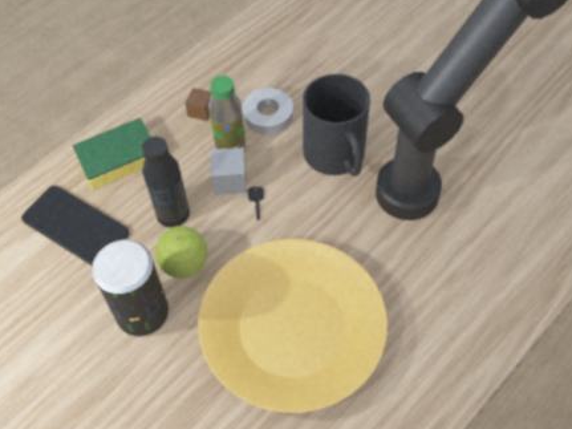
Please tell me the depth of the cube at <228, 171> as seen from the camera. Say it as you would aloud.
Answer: thirty-eight inches
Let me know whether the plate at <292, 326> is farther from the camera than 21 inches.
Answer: yes
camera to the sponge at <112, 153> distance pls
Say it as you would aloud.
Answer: forty inches
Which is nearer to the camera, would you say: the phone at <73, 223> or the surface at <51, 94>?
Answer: the phone at <73, 223>
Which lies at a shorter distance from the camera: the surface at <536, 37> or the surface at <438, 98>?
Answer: the surface at <438, 98>
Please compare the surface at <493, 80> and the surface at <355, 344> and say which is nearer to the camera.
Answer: the surface at <355, 344>
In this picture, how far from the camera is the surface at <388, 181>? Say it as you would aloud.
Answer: thirty-eight inches
